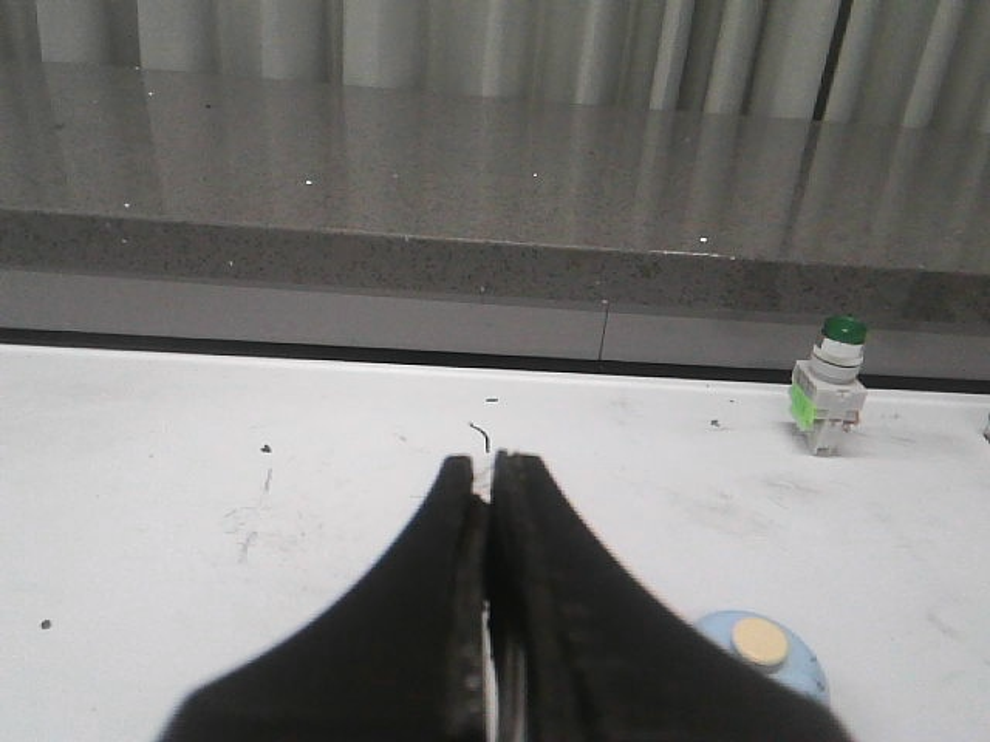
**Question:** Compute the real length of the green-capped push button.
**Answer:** Approx. 8.4 cm

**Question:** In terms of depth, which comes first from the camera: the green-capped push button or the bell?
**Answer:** The bell

